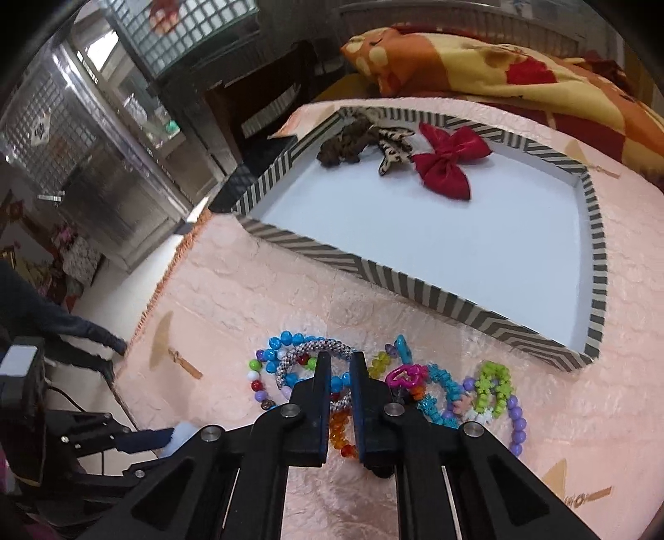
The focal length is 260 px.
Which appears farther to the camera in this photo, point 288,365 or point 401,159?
point 401,159

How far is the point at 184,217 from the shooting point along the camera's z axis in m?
1.776

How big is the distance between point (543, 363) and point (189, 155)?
2.222 metres

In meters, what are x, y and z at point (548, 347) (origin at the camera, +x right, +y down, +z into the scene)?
(0.129, 0.032, 0.112)

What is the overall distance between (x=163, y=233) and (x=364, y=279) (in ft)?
7.250

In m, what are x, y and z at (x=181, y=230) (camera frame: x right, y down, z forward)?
(-1.249, -0.516, 1.769)

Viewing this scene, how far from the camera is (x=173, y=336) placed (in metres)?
0.227

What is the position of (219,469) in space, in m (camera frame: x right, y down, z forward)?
(-0.034, 0.052, 0.057)

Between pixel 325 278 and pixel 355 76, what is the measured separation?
1.931 ft

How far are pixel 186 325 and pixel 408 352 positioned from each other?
0.211 metres

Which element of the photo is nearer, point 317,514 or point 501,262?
point 317,514

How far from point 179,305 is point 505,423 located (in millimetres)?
314

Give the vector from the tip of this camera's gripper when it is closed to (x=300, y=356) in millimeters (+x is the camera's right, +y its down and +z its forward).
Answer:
(-25, 7, 48)

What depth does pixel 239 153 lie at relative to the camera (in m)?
0.429

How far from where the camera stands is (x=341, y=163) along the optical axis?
0.273 m

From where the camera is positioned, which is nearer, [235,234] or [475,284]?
[475,284]

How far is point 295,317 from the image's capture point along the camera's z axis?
0.656 feet

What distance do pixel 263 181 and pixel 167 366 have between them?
218mm

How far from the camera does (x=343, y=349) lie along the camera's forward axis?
17.3 centimetres

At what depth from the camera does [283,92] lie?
1.469ft

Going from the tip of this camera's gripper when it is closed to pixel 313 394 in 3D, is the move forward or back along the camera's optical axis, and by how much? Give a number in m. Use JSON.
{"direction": "back", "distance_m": 0.039}

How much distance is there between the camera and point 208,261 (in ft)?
0.845

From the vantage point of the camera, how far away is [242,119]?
38.3cm

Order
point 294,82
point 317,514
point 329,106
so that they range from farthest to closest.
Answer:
point 294,82 > point 329,106 > point 317,514

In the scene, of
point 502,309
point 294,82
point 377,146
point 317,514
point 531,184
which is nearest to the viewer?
point 317,514

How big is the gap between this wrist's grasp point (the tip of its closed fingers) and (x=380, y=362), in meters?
0.049

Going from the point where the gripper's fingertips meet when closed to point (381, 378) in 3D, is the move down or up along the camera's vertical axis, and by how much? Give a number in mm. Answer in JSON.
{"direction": "down", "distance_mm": 20}
